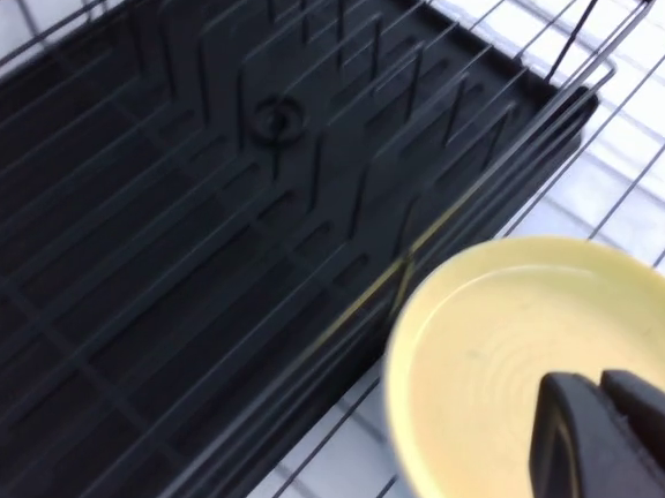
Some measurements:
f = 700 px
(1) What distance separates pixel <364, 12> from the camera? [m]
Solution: approx. 0.529 m
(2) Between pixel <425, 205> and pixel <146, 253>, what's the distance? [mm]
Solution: approx. 174 mm
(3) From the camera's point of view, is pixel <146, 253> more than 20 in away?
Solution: no
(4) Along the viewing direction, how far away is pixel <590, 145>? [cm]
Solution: approx. 51.0 cm
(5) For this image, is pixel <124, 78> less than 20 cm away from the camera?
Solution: no
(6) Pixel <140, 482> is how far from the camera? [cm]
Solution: approx. 33.9 cm
